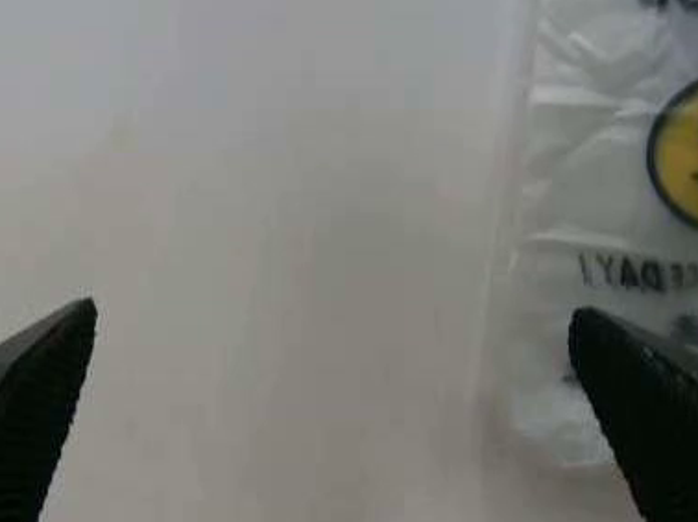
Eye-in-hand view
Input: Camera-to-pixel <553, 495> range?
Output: 23.3 inches
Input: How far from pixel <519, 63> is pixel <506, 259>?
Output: 4.6 inches
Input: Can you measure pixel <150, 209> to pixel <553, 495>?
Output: 16.9 inches
